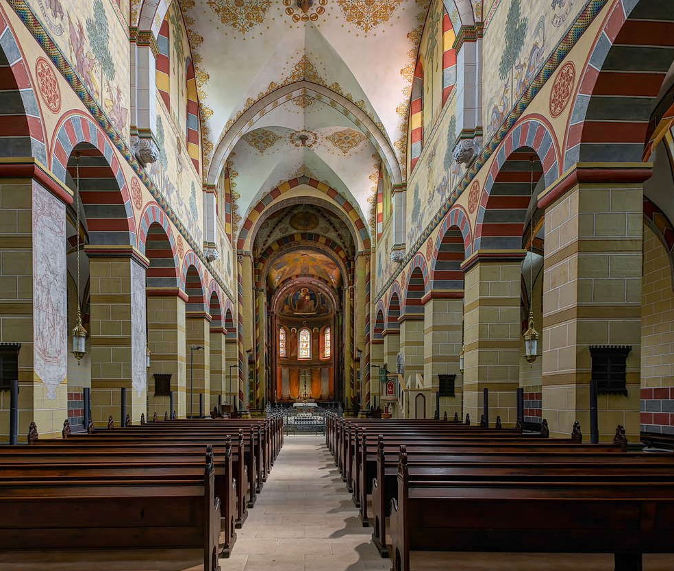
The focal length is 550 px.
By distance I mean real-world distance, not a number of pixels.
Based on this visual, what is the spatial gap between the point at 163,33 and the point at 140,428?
27.4 ft

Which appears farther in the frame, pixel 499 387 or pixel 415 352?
pixel 415 352

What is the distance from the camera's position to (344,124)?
18299 millimetres

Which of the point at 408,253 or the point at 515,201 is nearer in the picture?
the point at 515,201

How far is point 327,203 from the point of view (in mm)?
24517

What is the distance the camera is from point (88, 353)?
1881 cm

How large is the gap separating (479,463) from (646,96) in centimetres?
403

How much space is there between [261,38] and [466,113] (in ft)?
22.1

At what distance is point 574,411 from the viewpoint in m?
5.77

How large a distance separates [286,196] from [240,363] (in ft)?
24.7

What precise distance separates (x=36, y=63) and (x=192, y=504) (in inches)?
196

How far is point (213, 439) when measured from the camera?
20.8 feet

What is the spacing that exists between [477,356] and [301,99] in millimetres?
10610

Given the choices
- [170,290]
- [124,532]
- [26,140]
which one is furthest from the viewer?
[170,290]

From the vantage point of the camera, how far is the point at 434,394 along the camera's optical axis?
1164 cm

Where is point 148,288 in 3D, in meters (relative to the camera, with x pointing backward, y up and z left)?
(-11.54, -0.08, 3.99)

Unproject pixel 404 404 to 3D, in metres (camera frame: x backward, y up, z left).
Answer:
(-14.98, -3.24, -1.82)

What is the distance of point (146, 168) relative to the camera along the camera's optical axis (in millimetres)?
10117

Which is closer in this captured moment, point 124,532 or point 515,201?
point 124,532

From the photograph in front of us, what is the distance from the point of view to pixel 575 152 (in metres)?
6.00

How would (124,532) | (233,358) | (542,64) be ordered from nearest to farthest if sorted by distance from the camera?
(124,532), (542,64), (233,358)

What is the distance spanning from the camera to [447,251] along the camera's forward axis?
38.4ft

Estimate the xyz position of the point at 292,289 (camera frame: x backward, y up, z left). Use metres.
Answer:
(-40.41, -0.33, 3.26)
